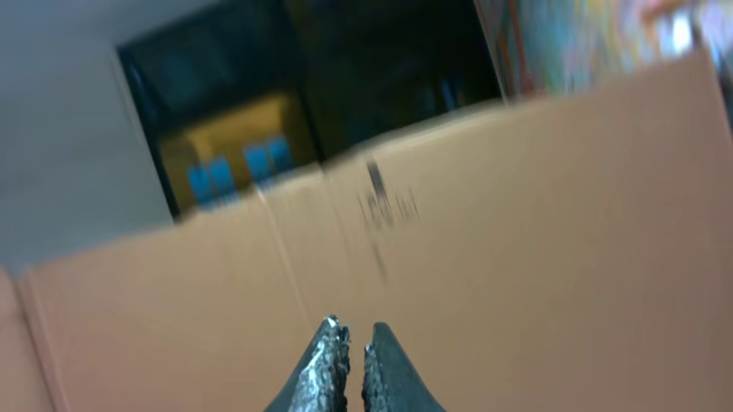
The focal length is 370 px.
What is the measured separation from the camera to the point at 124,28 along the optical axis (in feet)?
9.625

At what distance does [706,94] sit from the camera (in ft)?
2.088

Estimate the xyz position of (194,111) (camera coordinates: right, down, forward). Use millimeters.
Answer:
(-1466, -806, 3207)

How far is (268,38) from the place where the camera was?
310.3 centimetres

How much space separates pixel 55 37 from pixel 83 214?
1.396 meters

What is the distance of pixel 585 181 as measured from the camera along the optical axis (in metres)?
0.675

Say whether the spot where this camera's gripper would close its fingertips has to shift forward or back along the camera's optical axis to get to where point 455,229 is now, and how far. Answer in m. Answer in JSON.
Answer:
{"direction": "forward", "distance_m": 0.629}

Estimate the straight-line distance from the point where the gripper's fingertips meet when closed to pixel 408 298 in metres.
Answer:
0.671

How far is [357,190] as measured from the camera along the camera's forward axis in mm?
765

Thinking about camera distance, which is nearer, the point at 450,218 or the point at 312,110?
the point at 450,218

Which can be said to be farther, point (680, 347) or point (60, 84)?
point (60, 84)

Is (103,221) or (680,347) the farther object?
(103,221)

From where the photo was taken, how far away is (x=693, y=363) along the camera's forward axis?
2.116 ft

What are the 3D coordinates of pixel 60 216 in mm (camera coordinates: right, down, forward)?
(-2589, 106, 3142)

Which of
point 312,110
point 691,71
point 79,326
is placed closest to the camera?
point 691,71

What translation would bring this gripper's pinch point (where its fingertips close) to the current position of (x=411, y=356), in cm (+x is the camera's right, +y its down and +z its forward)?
(9.7, 26.9, 64.5)

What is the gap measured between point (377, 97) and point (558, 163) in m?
2.494

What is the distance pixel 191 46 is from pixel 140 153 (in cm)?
102.0

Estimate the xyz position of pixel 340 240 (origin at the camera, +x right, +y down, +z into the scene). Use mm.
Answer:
(-47, 75, 770)

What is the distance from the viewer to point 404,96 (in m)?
3.008

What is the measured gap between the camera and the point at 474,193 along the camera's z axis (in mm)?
717

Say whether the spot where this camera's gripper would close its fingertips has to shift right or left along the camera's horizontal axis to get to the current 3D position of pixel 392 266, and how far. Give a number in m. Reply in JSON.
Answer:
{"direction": "right", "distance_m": 0.058}

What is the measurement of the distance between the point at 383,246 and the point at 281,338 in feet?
0.976

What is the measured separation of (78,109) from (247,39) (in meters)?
1.554

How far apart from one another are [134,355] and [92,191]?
2888mm

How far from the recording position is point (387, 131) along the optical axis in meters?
3.038

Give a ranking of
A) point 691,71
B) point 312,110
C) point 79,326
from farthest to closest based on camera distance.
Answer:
1. point 312,110
2. point 79,326
3. point 691,71
